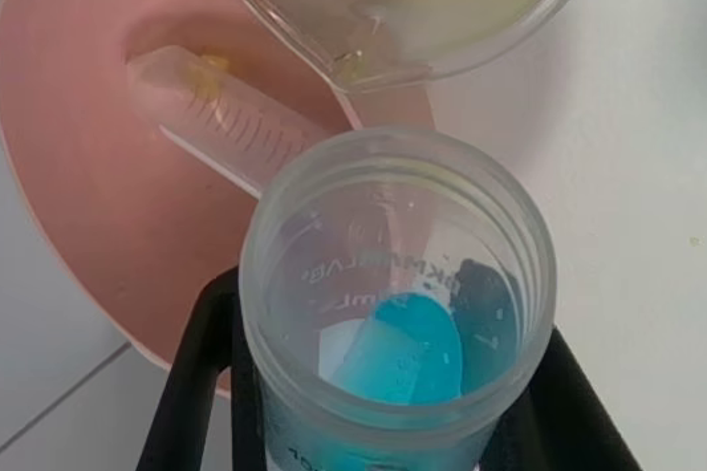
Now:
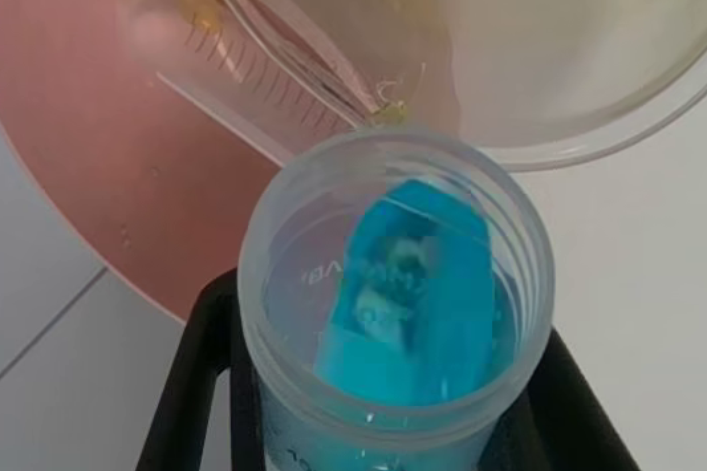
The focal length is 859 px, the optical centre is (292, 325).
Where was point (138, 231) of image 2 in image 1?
[135, 284]
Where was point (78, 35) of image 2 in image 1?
[93, 99]
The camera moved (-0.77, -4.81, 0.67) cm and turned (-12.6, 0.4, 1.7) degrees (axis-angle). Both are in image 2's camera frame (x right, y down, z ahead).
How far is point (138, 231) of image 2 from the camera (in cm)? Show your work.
In image 1: (135, 284)
Lens distortion: small
With the camera's turn undone = (135, 284) rotated by (12.6, -0.4, -1.7) degrees = (119, 94)
Disparity in y = 94 − 231 = -137 px
Pixels from centre = 94 − 325 = -231 px
Depth = (focal length × move down − pixels from centre × move ahead) / disparity = (859 × (-4.81) − (-231) × 0.67) / (-137) = (-4131.79 − (-154.77)) / (-137) = -3977.02 / (-137) = 29.0 cm
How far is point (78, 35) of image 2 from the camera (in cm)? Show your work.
In image 1: (93, 99)
Lens distortion: small
With the camera's turn undone = (93, 99) rotated by (12.6, -0.4, -1.7) degrees = (59, -113)
Disparity in y = -113 − 35 = -148 px
Pixels from centre = -113 − 325 = -438 px
Depth = (focal length × move down − pixels from centre × move ahead) / disparity = (859 × (-4.81) − (-438) × 0.67) / (-148) = (-4131.79 − (-293.46)) / (-148) = -3838.33 / (-148) = 25.9 cm
